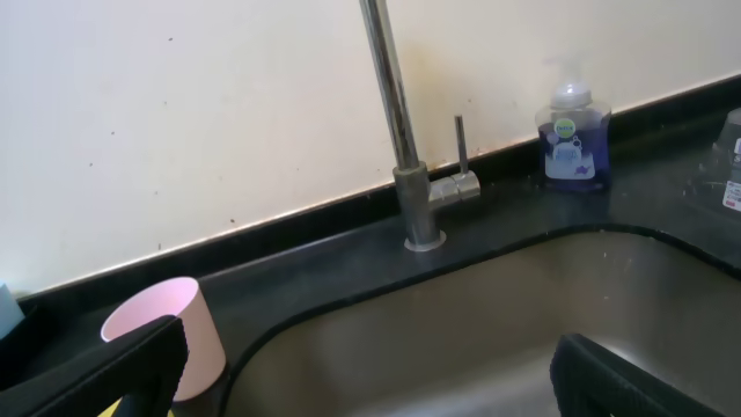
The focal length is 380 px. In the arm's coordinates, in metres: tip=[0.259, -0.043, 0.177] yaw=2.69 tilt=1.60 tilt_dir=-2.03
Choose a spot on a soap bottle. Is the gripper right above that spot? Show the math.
Soap bottle: at (573, 138)
Where the gripper would land: below the picture
Offset right in the picture ≈ 0.211 m
Offset up in the picture ≈ 0.363 m
Picture right, in the arm's axes = (cos(yaw), sin(yaw)) = (cos(2.69), sin(2.69)) = (-0.900, 0.436)
Picture up, in the arm's axes = (-sin(yaw), cos(yaw)) = (-0.436, -0.900)
Move = offset right · picture right + offset up · picture up = 0.211 · (-0.900, 0.436) + 0.363 · (-0.436, -0.900) = (-0.348, -0.235) m
Goal = tip + move = (0.259, -0.043) + (-0.348, -0.235) = (-0.089, -0.278) m
Distance to move = √((-0.348)² + (-0.235)²) = 0.420 m
Lined up (within 0.02 m)? 0.420 ≥ 0.02, so no
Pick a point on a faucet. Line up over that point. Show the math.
Faucet: at (400, 129)
Where the gripper would land: below the picture
Offset right in the picture ≈ 0.018 m
Offset up in the picture ≈ 0.302 m
Picture right, in the arm's axes = (cos(yaw), sin(yaw)) = (cos(2.69), sin(2.69)) = (-0.900, 0.436)
Picture up, in the arm's axes = (-sin(yaw), cos(yaw)) = (-0.436, -0.900)
Move = offset right · picture right + offset up · picture up = 0.018 · (-0.900, 0.436) + 0.302 · (-0.436, -0.900) = (-0.148, -0.264) m
Goal = tip + move = (0.259, -0.043) + (-0.148, -0.264) = (0.111, -0.307) m
Distance to move = √((-0.148)² + (-0.264)²) = 0.303 m
Lined up before the move (within 0.02 m)? 0.303 ≥ 0.02, so no
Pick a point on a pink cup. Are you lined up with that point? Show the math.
Pink cup: at (203, 344)
Where the gripper would land: below the picture
Offset right in the picture ≈ -0.181 m
Offset up in the picture ≈ 0.151 m
Picture right, in the arm's axes = (cos(yaw), sin(yaw)) = (cos(2.69), sin(2.69)) = (-0.900, 0.436)
Picture up, in the arm's axes = (-sin(yaw), cos(yaw)) = (-0.436, -0.900)
Move = offset right · picture right + offset up · picture up = -0.181 · (-0.900, 0.436) + 0.151 · (-0.436, -0.900) = (0.097, -0.215) m
Goal = tip + move = (0.259, -0.043) + (0.097, -0.215) = (0.356, -0.258) m
Distance to move = √(0.097² + (-0.215)²) = 0.236 m
Lined up (within 0.02 m)? 0.236 ≥ 0.02, so no
